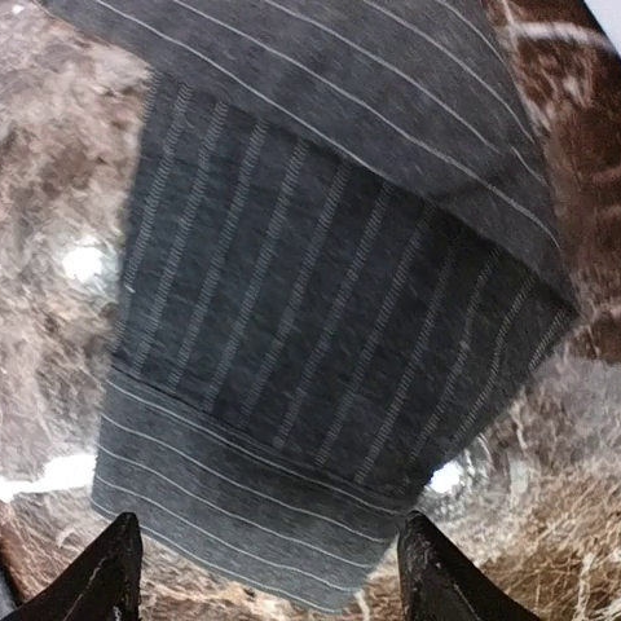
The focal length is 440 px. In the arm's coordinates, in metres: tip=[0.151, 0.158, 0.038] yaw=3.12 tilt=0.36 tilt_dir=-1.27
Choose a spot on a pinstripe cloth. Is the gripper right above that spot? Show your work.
Pinstripe cloth: at (346, 283)
Spot straight below the gripper: (281, 485)
Gap right in the picture ≈ 0.017 m
Gap up in the picture ≈ 0.056 m
Picture right, in the arm's axes = (cos(yaw), sin(yaw)) = (cos(3.12), sin(3.12)) = (-1.000, 0.022)
Picture up, in the arm's axes = (-sin(yaw), cos(yaw)) = (-0.022, -1.000)
Move = gap right × picture right + gap up × picture up = 0.017 × (-1.000, 0.022) + 0.056 × (-0.022, -1.000) = (-0.018, -0.056) m
Goal = tip + move = (0.151, 0.158) + (-0.018, -0.056) = (0.133, 0.102) m
Distance to move = √((-0.018)² + (-0.056)²) = 0.059 m
Lined up (within 0.02 m)? 0.059 ≥ 0.02, so no
